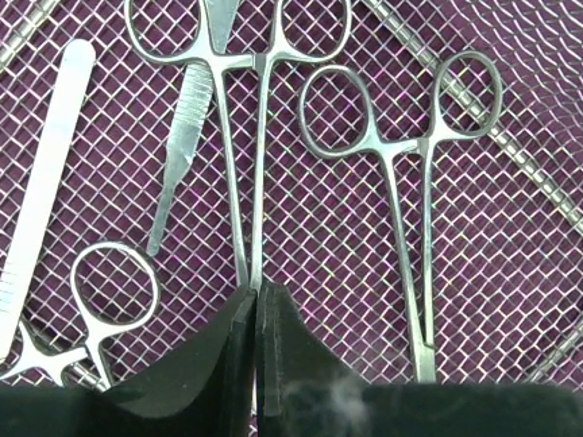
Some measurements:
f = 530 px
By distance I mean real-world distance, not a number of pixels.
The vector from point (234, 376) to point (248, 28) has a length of 117 mm.
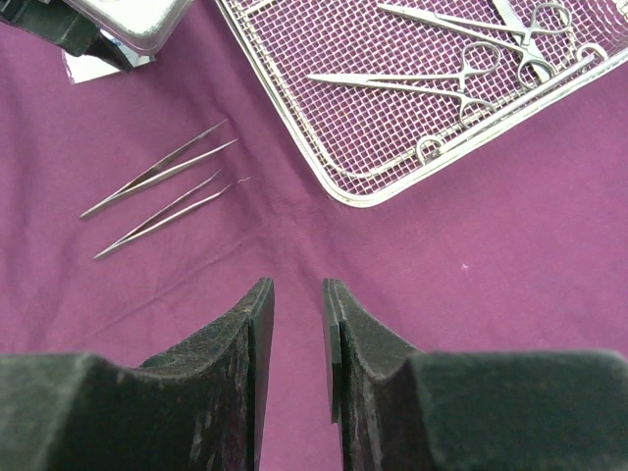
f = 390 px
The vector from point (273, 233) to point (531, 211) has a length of 192 mm.
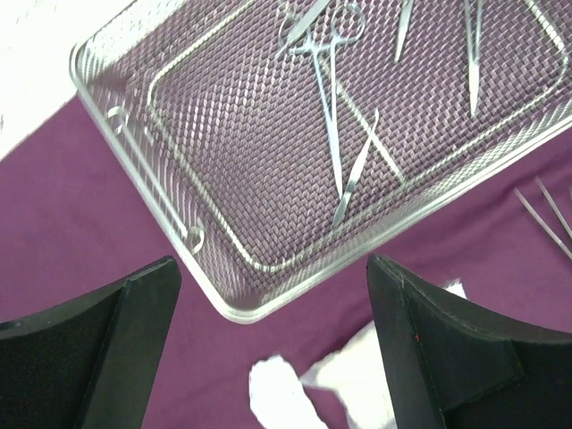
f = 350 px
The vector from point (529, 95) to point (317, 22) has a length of 181 mm.
